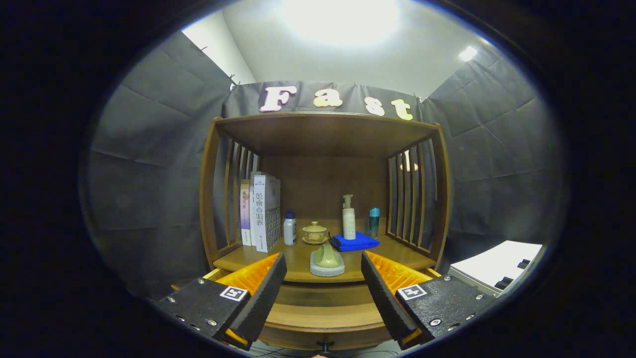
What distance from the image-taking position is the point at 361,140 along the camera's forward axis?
46.6 centimetres

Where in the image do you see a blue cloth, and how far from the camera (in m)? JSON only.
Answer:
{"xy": [355, 242], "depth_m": 0.484}

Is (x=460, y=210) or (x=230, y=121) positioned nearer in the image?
(x=230, y=121)

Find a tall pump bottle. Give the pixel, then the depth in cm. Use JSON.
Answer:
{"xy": [349, 219], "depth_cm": 55.1}

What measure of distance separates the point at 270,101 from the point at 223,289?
61.06 inches

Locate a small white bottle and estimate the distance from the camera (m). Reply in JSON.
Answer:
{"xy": [290, 227], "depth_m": 0.492}

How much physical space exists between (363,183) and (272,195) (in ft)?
1.200

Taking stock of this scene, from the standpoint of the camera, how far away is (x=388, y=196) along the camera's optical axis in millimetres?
637

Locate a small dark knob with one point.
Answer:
[325, 344]

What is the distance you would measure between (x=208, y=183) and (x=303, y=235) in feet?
1.373

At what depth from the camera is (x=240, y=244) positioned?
1.435 ft

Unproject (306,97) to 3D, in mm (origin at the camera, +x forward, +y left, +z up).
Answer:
(1265, 139, 915)

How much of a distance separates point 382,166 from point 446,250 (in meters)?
0.903

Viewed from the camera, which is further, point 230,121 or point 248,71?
point 248,71

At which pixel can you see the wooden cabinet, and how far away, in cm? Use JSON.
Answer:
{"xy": [325, 199], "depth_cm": 64.6}

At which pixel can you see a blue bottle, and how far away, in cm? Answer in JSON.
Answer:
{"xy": [374, 221], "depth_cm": 54.4}

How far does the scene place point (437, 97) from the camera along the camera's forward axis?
37.38 inches

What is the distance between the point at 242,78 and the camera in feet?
4.599

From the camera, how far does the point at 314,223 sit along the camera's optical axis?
0.539 meters

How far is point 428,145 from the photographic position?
107.8cm

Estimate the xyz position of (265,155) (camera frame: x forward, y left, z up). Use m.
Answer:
(0.639, 0.237, 0.144)

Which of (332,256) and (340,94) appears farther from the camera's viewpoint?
(340,94)

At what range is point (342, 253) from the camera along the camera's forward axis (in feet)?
1.428
